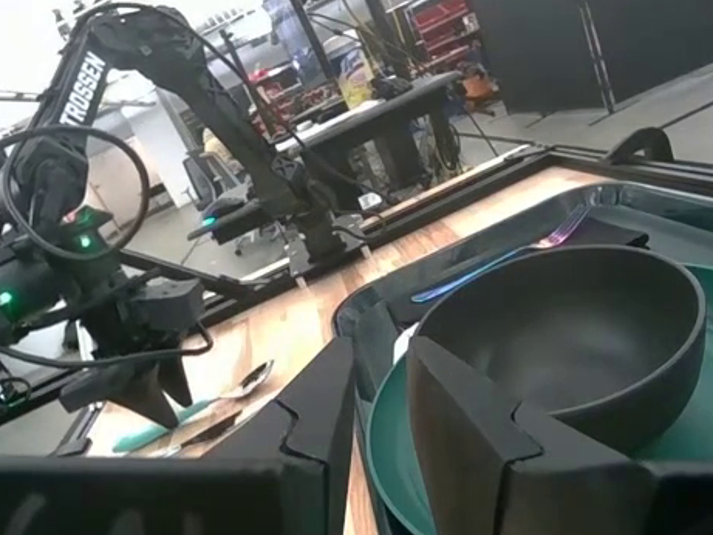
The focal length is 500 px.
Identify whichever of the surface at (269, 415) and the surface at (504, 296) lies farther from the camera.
the surface at (504, 296)
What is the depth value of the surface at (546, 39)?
approximately 385 centimeters
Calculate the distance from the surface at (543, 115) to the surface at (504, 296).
approximately 446 centimeters
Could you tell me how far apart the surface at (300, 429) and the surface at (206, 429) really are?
approximately 46 centimeters
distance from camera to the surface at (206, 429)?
approximately 49 centimeters
